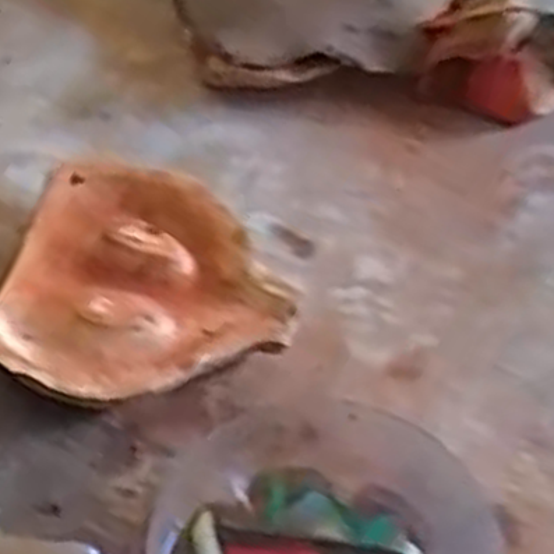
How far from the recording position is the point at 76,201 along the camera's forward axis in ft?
3.390

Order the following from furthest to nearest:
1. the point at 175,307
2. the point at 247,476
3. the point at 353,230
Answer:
the point at 353,230
the point at 175,307
the point at 247,476

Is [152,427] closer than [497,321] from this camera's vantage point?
Yes

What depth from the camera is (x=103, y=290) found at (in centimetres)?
94.2

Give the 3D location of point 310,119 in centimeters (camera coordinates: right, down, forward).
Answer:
(3.6, -17.0, 119.3)

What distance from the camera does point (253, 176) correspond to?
1.134m

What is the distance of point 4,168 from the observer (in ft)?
3.617

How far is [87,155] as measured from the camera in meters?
1.095

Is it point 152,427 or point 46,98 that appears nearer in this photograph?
point 152,427

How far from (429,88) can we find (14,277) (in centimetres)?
49.2

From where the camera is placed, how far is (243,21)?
4.143 ft

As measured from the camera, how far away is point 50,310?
97.1 cm

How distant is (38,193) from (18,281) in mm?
121

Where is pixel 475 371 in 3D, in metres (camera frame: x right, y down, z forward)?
(0.174, 0.084, 0.985)

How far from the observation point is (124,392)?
0.887 meters

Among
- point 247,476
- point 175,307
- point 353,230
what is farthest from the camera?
point 353,230

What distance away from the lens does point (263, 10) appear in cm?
125.4

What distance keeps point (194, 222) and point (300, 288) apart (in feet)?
0.381

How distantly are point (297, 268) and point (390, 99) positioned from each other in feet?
0.837

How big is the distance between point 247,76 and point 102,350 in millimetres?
395

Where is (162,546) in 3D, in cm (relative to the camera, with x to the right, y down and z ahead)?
(-8.1, 19.1, 78.4)

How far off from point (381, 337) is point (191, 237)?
0.196 metres

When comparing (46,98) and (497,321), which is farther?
(46,98)
